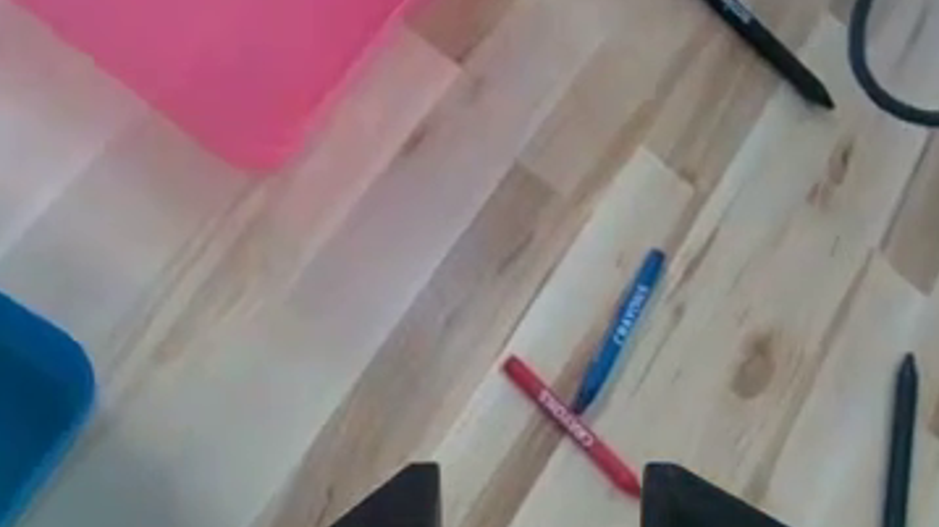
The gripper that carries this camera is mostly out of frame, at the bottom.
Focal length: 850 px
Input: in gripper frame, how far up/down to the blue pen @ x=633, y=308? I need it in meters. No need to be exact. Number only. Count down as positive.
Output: 0.06
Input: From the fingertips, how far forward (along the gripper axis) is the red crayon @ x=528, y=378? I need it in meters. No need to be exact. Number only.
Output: 0.25
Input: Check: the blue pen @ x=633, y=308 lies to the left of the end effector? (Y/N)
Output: N
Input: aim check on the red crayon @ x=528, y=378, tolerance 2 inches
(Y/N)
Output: N
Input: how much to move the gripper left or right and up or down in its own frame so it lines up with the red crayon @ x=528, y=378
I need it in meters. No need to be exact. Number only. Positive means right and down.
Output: [0.01, 0.08]
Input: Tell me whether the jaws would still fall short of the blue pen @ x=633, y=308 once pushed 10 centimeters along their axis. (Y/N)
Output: Y
